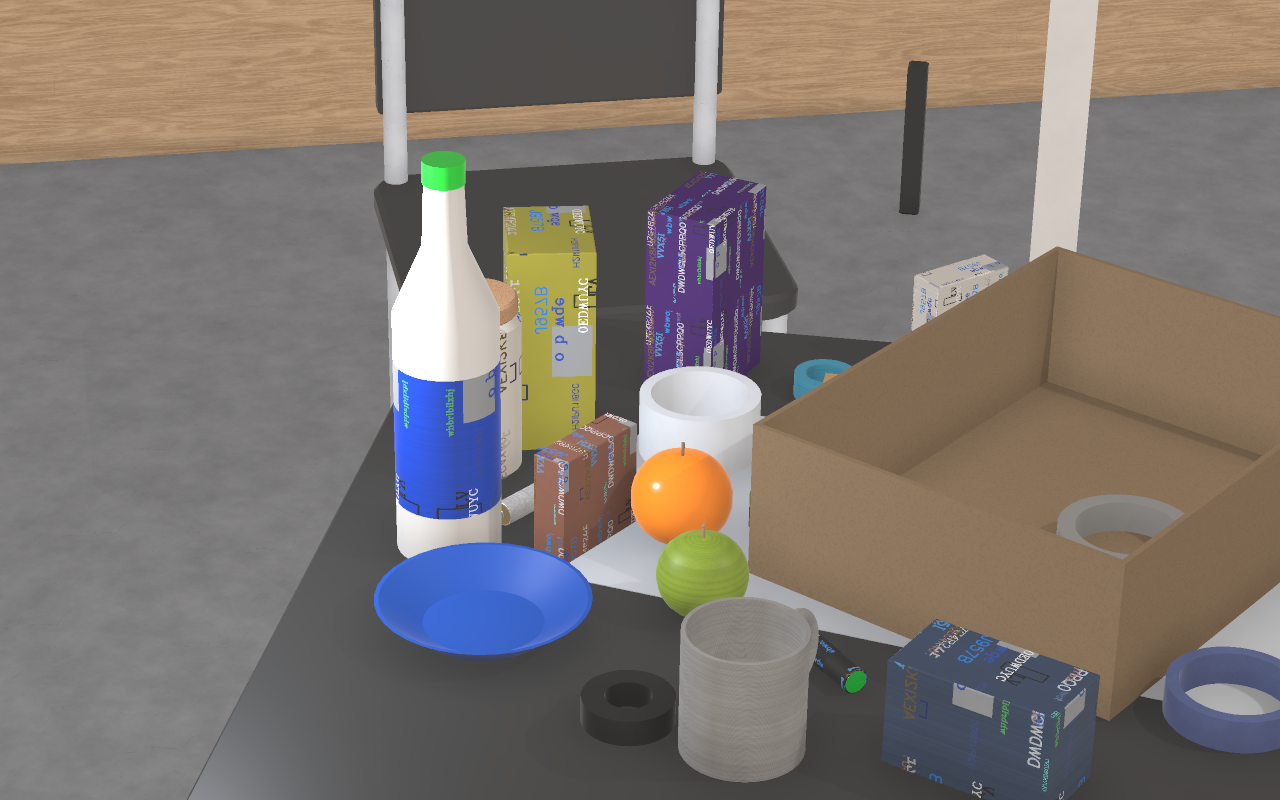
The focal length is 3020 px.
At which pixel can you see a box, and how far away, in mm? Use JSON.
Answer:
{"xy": [988, 716], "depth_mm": 1888}

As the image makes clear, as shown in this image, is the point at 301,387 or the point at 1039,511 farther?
the point at 301,387

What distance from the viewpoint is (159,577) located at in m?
3.699

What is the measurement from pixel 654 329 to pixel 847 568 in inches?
14.19

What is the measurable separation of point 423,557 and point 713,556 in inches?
8.34

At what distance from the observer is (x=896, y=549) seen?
2.065 meters

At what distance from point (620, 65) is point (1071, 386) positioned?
4.340 ft

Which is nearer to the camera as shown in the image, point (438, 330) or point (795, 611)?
point (795, 611)

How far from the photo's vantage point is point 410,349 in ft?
6.869

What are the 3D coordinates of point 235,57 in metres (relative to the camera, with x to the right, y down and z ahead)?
(-0.649, -0.550, 4.842)

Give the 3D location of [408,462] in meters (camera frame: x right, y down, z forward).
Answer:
(-0.164, 0.044, 2.137)

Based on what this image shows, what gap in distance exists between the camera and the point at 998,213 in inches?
186.25

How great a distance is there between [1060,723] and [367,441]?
7.370 ft

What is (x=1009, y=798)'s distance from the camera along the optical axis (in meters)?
1.903

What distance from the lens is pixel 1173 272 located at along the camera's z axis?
14.903ft

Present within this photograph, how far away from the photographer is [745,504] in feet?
7.394

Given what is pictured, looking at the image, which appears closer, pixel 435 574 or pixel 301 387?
pixel 435 574

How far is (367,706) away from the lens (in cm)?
200.2

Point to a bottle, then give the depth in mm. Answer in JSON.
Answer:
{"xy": [446, 379], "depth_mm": 2096}
